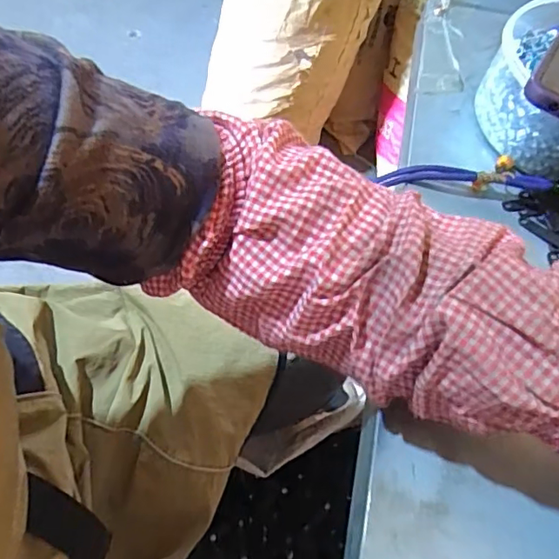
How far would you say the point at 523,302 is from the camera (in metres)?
0.248

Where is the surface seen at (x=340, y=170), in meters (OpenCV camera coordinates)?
(0.031, -0.058, 0.288)

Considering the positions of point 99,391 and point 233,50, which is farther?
point 233,50

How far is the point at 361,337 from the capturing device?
28.1 cm

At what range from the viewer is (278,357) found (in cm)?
53.0

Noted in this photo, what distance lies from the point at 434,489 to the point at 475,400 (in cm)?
8.0

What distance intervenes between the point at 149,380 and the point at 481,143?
0.350 metres

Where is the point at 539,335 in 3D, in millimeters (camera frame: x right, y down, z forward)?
(108, 23, 243)

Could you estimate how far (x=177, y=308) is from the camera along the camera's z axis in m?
0.522

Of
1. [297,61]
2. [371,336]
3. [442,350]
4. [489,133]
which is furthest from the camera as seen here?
[297,61]

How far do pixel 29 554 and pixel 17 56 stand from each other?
12.83 inches

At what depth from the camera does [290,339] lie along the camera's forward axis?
29.9cm

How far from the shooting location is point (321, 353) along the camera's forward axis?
315 millimetres

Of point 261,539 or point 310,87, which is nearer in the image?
point 261,539

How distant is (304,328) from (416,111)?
26.7cm

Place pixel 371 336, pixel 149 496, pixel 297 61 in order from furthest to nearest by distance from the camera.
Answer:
pixel 297 61
pixel 149 496
pixel 371 336

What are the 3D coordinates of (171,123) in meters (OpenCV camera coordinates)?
(-0.053, -0.076, 0.255)

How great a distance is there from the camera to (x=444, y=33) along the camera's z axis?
0.509 metres

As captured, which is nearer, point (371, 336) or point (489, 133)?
point (371, 336)

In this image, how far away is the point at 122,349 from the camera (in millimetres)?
487

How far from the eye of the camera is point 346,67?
1242mm

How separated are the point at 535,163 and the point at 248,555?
490 mm

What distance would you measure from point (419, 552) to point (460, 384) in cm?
10.1
